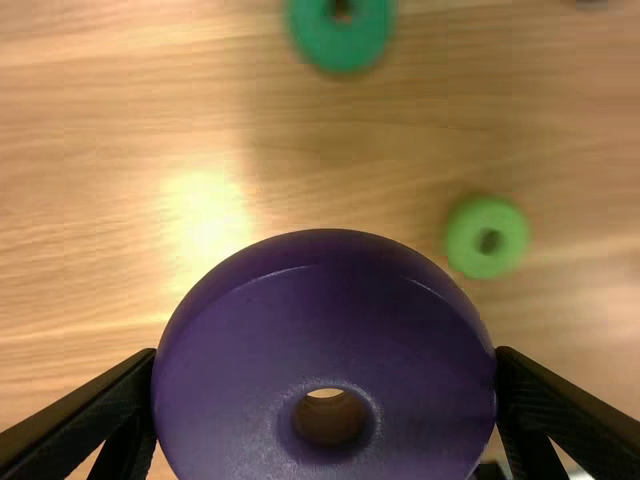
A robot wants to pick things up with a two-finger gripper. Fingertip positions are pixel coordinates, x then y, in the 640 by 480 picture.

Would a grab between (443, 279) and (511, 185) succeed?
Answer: Yes

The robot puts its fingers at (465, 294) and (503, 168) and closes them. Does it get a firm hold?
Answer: Yes

